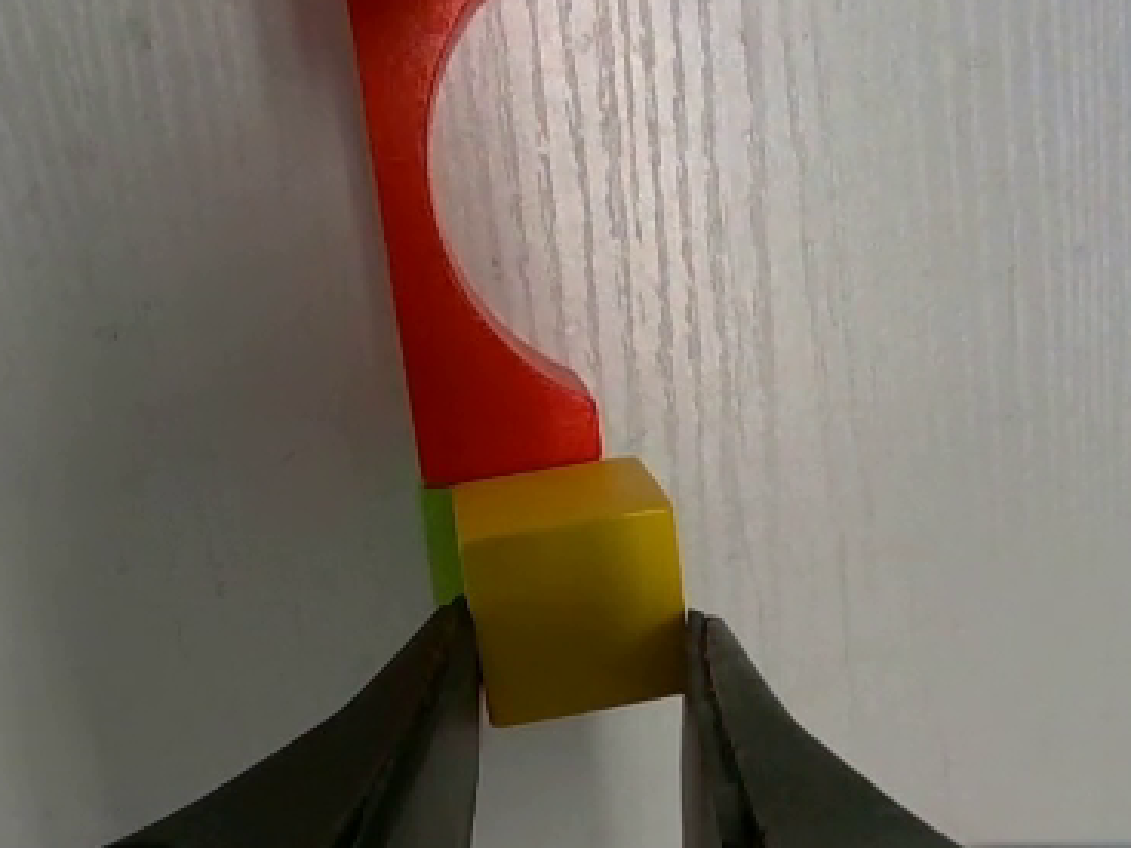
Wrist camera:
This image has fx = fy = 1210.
Operator: How far from the camera would you say the yellow cube at pixel 570,566 is? In m, please. Round it.
Robot: 0.14 m
Operator: Does the yellow cube at pixel 570,566 measure wider than 0.01 m across?
Robot: yep
